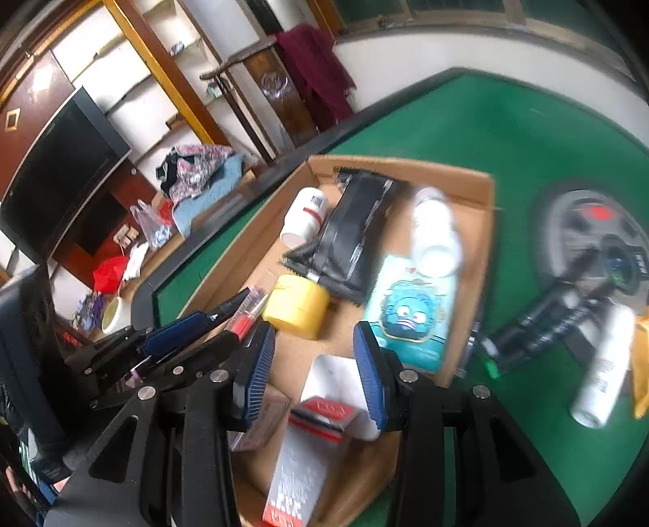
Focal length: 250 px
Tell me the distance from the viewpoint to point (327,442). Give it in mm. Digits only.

91

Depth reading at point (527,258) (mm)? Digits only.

136

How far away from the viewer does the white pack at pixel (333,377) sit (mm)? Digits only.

127

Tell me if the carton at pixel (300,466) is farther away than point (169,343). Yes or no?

No

